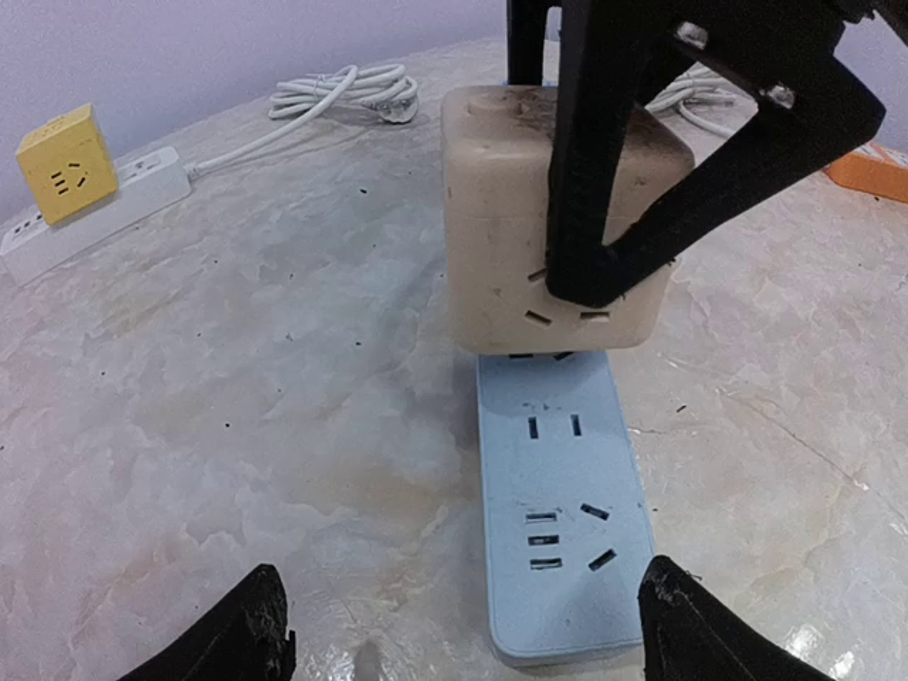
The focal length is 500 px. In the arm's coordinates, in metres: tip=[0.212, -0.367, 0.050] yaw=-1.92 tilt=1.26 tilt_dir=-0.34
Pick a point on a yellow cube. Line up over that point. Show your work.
Yellow cube: at (64, 159)
Where the gripper would land: (466, 634)
Error right in the image: about -0.254 m
Error up in the image: about 0.227 m
Image right, in the arm's axes = (cos(yaw), sin(yaw)) = (cos(-1.92), sin(-1.92)) = (-0.342, -0.940)
Image up, in the arm's axes = (-sin(yaw), cos(yaw)) = (0.940, -0.342)
Move = error right * image right + error up * image up = -0.254 * (-0.342, -0.940) + 0.227 * (0.940, -0.342) = (0.300, 0.161) m
Target = tip + move = (0.212, -0.367) + (0.300, 0.161) = (0.512, -0.206) m
Distance to move = sqrt(0.300^2 + 0.161^2) = 0.340 m
Lined up already (within 0.02 m)? 0.340 >= 0.02, so no
